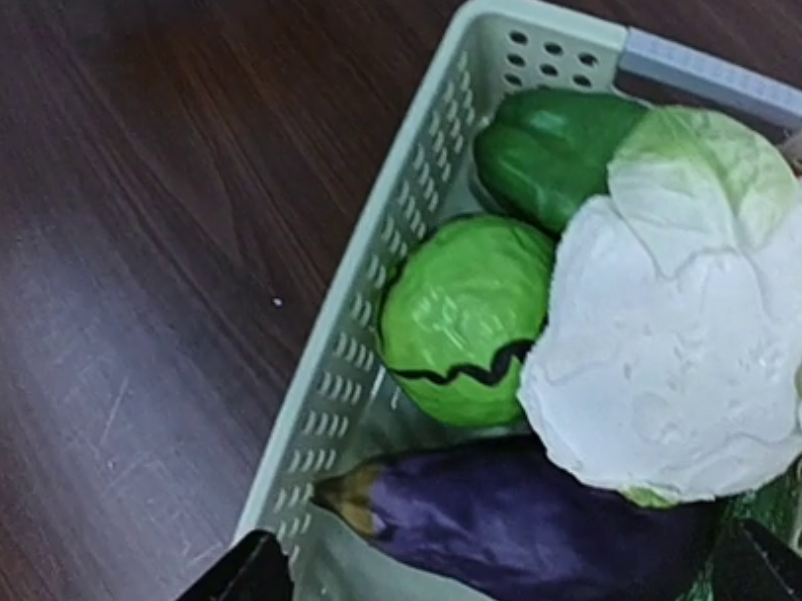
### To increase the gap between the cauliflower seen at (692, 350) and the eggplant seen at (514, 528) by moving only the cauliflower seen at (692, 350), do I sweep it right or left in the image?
right

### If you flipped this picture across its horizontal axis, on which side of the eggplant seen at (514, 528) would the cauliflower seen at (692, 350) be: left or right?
right

